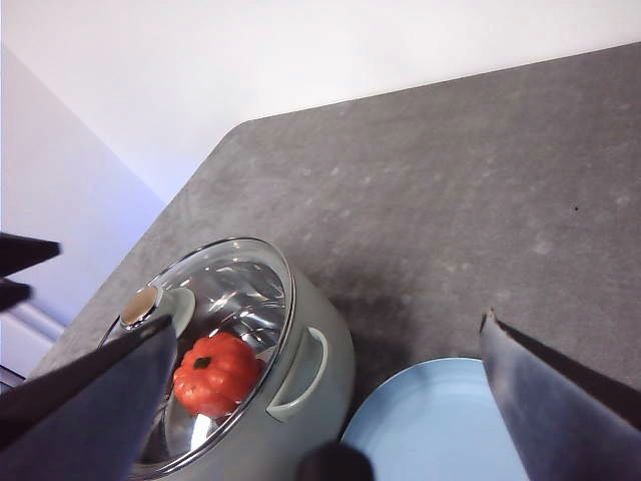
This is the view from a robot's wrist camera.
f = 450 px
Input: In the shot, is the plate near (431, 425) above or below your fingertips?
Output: Below
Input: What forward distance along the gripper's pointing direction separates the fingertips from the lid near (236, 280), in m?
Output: Approx. 0.333 meters
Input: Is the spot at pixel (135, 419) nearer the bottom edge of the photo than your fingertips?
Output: Yes
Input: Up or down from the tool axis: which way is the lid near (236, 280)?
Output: Down
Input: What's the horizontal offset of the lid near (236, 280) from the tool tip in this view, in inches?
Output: Left by 4.0 inches
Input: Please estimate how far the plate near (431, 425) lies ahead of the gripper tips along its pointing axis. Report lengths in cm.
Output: Approx. 19.1 centimeters
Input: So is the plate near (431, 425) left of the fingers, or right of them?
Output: Right
